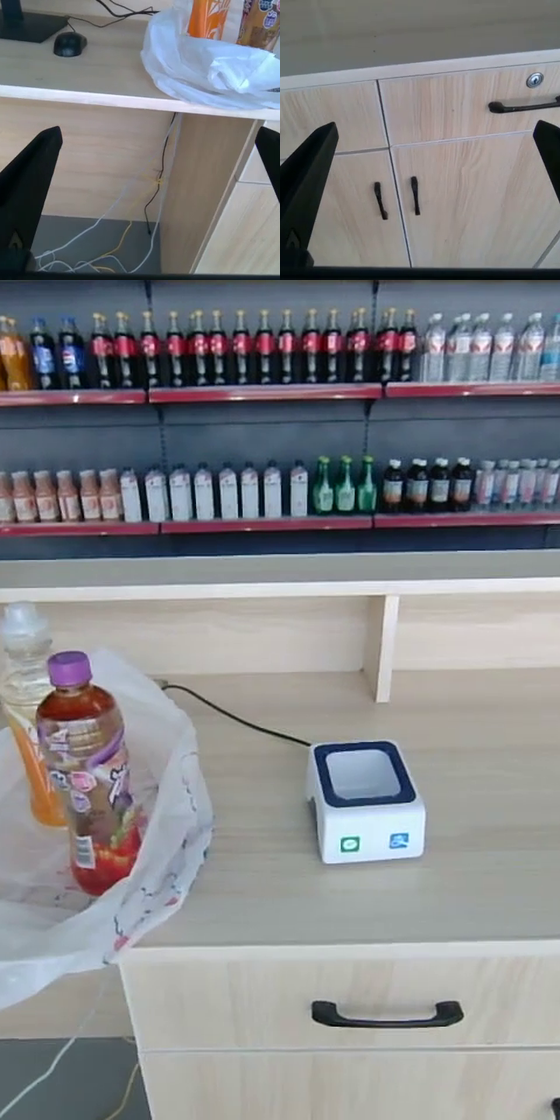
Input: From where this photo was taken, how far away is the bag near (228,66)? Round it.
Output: Depth: 25 cm.
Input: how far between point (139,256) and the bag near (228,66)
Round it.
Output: It's about 102 cm.
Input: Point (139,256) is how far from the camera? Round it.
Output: Around 109 cm.
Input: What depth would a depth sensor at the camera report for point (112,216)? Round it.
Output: 120 cm or so.
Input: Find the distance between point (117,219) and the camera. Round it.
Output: That's 120 cm.
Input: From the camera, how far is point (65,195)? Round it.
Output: That's 112 cm.
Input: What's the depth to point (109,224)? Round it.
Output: Looks like 117 cm.
